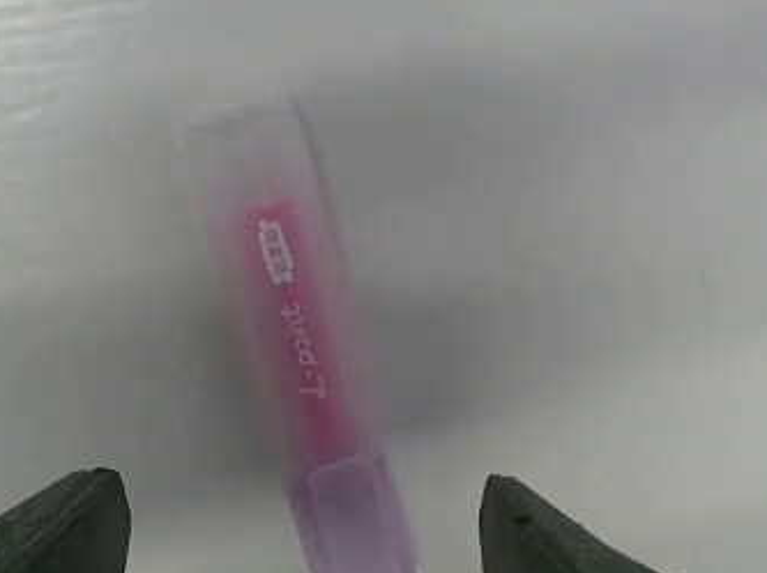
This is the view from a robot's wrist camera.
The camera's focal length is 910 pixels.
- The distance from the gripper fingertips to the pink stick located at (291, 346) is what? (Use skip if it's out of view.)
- About 4.4 cm straight-line.
